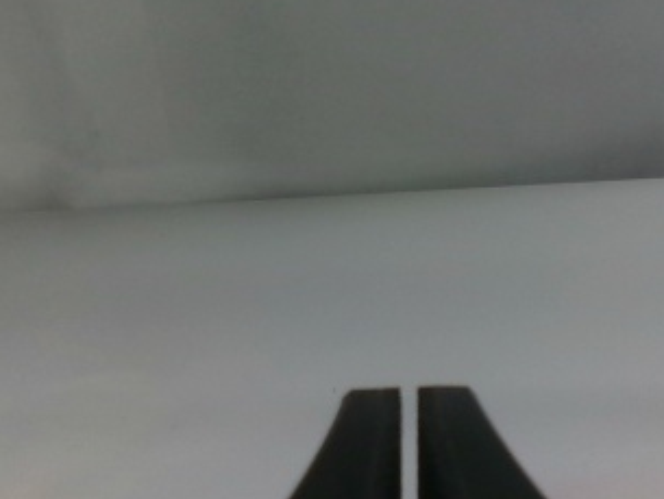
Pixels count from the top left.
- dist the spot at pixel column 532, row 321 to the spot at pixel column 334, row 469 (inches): 15
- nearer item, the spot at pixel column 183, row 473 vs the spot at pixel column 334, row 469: spot at pixel column 334, row 469
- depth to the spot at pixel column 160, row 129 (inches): 24
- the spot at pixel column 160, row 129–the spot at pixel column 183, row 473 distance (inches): 10
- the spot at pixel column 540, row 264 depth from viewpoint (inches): 19
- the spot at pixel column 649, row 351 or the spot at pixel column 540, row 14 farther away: spot at pixel column 540, row 14
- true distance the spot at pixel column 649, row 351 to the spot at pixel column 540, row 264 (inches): 3
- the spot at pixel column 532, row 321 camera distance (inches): 18
